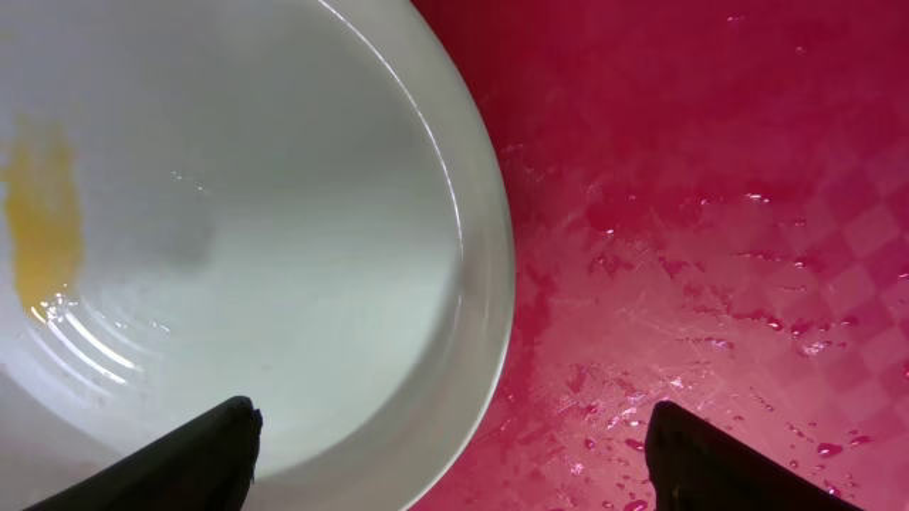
Query: Relative to where the hand is now, is the white plate near (266, 227) left or right?
Result: left
Query: Is the white plate near (266, 227) still farther away than 3 cm along the line the tool tip is pointing? Return a boolean.
Result: true
